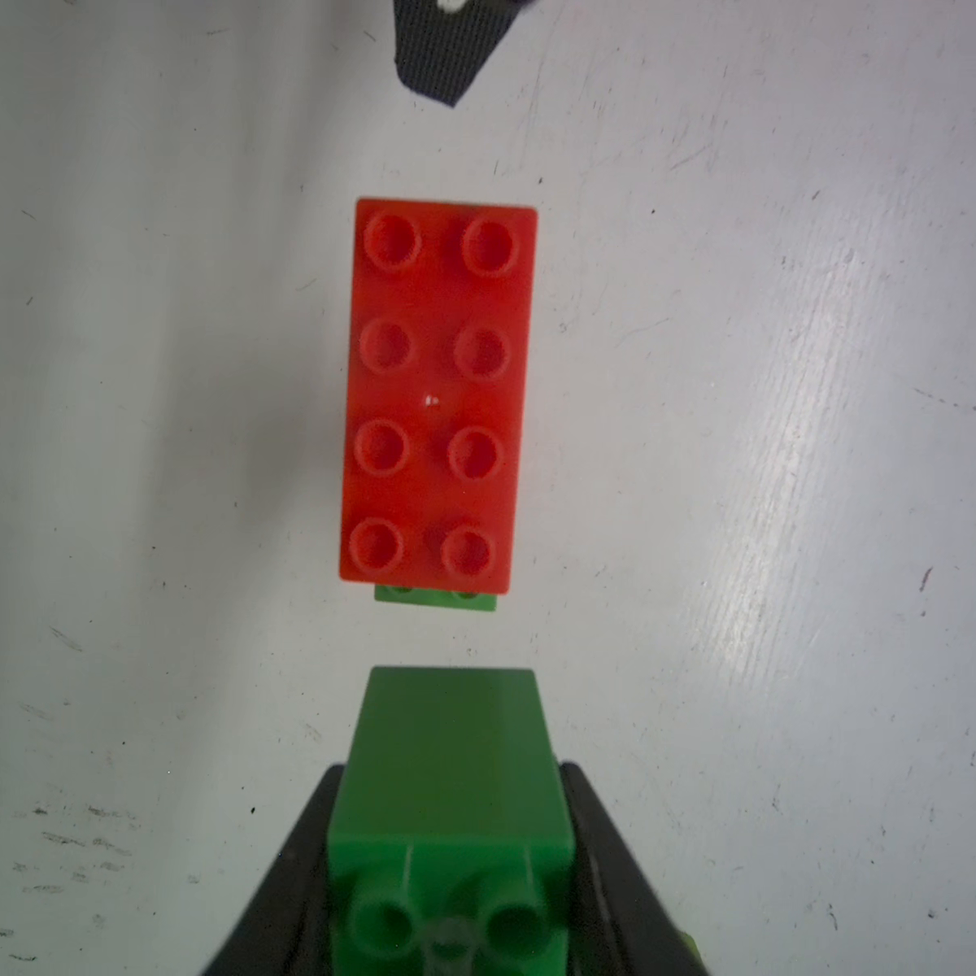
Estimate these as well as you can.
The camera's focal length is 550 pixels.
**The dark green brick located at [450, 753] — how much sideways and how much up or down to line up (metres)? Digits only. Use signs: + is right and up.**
(-0.001, 0.013)

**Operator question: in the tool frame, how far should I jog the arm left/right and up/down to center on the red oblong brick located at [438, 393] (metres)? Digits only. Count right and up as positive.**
(-0.003, 0.058)

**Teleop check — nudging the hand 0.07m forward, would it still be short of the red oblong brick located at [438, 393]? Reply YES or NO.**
NO

